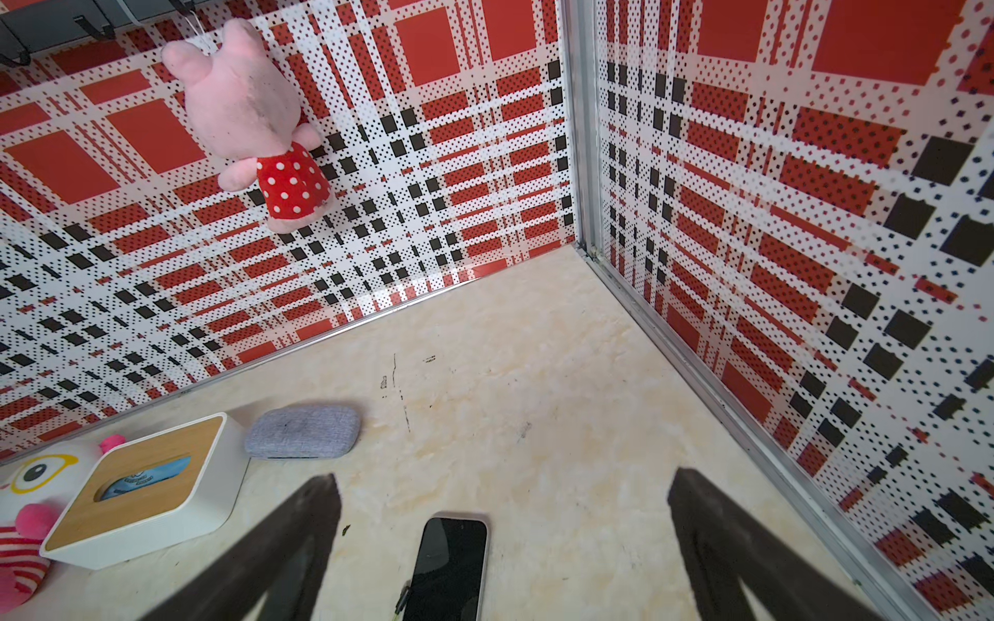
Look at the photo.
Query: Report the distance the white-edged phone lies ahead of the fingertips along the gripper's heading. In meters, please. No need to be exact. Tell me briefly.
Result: 0.13 m forward.
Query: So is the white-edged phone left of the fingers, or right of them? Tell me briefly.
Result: Left.
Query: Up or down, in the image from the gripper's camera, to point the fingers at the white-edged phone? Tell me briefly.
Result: Down, in the camera frame.
